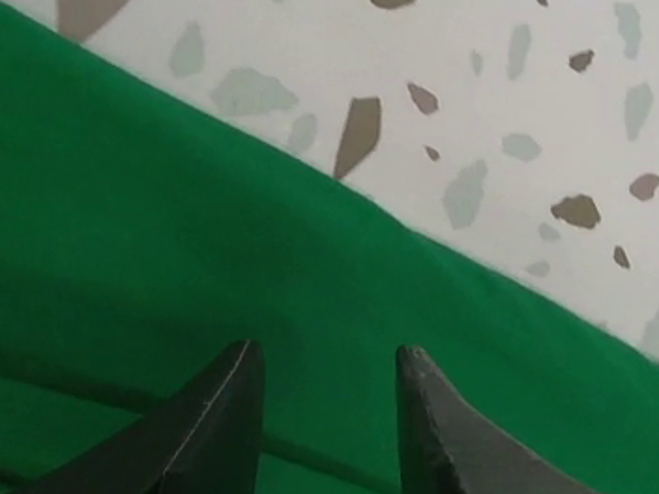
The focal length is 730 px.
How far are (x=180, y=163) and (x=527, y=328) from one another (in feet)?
0.353

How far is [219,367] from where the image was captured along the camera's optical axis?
128mm

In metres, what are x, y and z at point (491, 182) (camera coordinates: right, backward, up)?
(0.049, -0.216, 0.019)

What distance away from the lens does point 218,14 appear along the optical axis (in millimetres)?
186

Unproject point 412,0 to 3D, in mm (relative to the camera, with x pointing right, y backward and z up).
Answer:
(24, -204, 69)

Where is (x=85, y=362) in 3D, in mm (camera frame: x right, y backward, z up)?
(-58, -176, -27)

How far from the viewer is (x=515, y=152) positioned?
0.219m

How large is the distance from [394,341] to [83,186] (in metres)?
0.090

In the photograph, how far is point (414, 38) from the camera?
0.672 feet

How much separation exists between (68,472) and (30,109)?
10.9cm

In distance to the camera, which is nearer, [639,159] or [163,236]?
[163,236]

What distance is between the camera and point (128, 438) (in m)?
0.096

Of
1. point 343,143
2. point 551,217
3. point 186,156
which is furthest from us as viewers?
point 551,217

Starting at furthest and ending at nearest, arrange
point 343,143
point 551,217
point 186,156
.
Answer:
point 551,217, point 343,143, point 186,156

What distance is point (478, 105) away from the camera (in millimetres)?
213

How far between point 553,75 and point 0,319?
0.168m

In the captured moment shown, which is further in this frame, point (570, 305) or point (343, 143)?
point (570, 305)

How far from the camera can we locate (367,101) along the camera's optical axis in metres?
0.201

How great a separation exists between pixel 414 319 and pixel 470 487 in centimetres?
12.4

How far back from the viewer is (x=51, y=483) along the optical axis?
0.081m

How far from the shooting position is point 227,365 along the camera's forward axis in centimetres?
12.9

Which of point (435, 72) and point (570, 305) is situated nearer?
point (435, 72)

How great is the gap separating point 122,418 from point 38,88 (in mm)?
80
